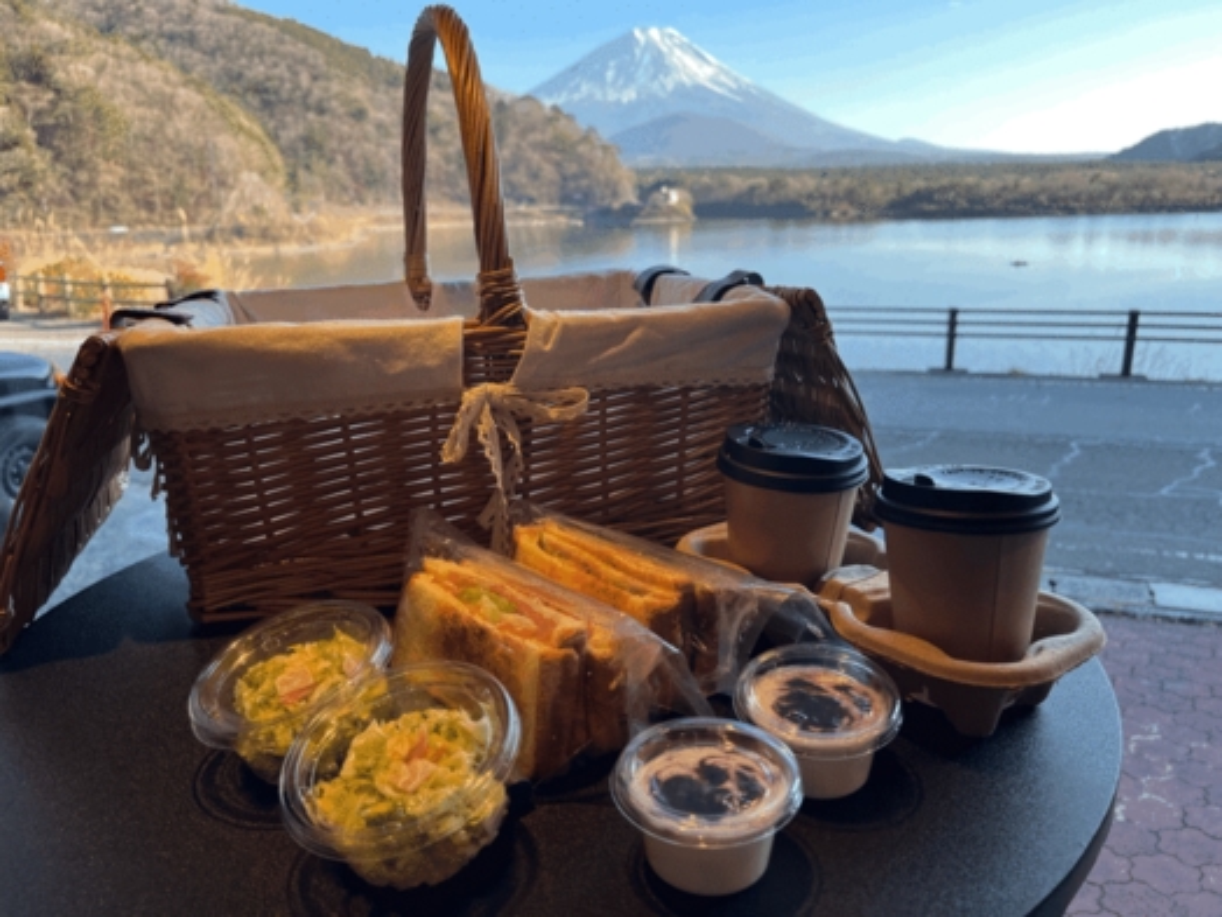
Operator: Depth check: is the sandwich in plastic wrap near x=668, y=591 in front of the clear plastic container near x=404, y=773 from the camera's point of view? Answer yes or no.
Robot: no
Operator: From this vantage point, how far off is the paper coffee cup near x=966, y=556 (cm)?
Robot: 46.8 centimetres
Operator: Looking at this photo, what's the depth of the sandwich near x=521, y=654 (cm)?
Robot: 46.6 centimetres
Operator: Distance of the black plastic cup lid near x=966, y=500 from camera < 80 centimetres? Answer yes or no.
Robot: yes
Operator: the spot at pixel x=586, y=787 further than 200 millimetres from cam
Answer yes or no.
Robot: yes
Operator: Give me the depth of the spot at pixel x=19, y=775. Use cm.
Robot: 48.8 centimetres
